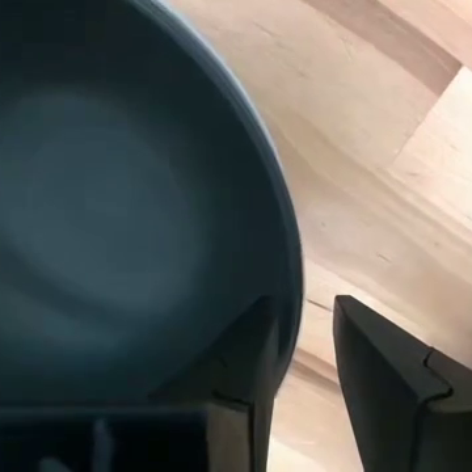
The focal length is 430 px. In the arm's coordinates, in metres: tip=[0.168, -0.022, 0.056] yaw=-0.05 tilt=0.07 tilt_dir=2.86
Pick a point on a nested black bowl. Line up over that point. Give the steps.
Nested black bowl: pixel (294, 282)
Spot straight below the gripper: (308, 226)
Offset right in the picture ≈ -0.005 m
Offset up in the picture ≈ 0.000 m
Picture right, in the arm's axes = (cos(yaw), sin(yaw)) = (cos(-0.05), sin(-0.05)) = (0.999, -0.050)
Picture up, in the arm's axes = (-sin(yaw), cos(yaw)) = (0.050, 0.999)
Move = offset right × picture right + offset up × picture up = -0.005 × (0.999, -0.050) + 0.000 × (0.050, 0.999) = (-0.005, 0.000) m
Target = tip + move = (0.168, -0.022) + (-0.005, 0.000) = (0.163, -0.022) m
Length of the move = √((-0.005)² + 0.000²) = 0.005 m
Lined up already (within 0.02 m)? 0.005 < 0.02, so yes
